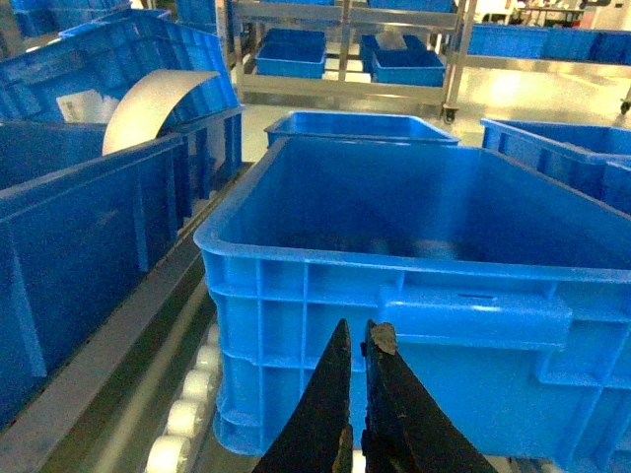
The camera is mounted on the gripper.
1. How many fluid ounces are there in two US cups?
There are 16 US fluid ounces in two US cups.
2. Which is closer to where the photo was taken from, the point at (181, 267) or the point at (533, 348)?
the point at (533, 348)
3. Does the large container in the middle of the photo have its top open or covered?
Its top is open.
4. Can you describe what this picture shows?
Dark gripper fingers point towards a large blue plastic bin on a roller conveyor, with more blue bins and metal framework around it.
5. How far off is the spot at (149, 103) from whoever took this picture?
about 530 millimetres
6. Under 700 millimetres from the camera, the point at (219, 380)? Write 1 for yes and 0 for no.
1
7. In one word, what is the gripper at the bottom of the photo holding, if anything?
Nothing
